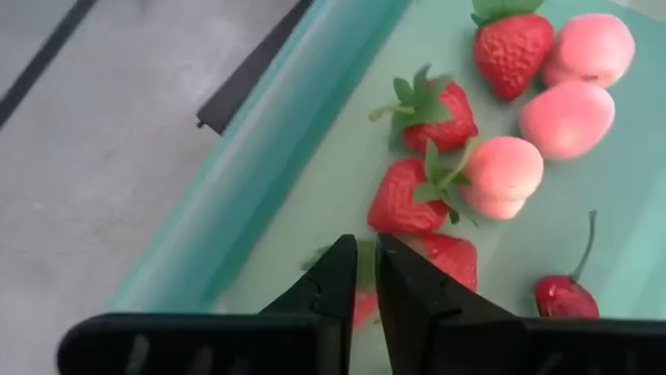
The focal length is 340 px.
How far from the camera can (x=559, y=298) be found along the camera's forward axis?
5.21 inches

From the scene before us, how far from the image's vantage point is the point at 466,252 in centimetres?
13.3

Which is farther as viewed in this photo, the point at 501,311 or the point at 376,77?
the point at 376,77

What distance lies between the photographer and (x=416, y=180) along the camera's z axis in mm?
133

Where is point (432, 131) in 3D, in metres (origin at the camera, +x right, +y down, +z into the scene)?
(0.040, -0.025, 0.140)

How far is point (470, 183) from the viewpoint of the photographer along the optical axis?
13.9 centimetres

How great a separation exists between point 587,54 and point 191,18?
1.326 m

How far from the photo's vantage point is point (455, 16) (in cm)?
17.0

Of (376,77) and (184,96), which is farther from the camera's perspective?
(184,96)

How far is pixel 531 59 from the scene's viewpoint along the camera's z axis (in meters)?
0.148

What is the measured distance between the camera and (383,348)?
0.143 meters

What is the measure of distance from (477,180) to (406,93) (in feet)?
0.161

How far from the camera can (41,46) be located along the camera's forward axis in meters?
1.200

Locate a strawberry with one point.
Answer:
[358,302]

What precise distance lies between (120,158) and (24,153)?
347 mm

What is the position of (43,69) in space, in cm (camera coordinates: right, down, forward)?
(-103.6, -43.1, 118.1)

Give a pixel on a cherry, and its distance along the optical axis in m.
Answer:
(567,297), 0.131 m

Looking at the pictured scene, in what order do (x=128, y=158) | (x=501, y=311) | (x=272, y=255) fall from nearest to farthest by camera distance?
(x=501, y=311)
(x=272, y=255)
(x=128, y=158)

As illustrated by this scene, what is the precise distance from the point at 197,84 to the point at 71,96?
0.452 metres
